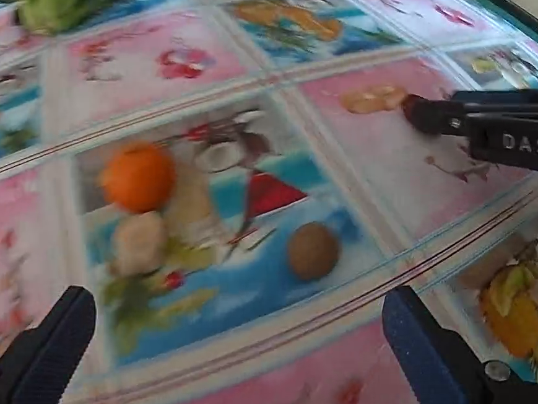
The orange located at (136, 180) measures thirty-two millimetres across.
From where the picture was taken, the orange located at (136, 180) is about one hundred sixty-three millimetres away.
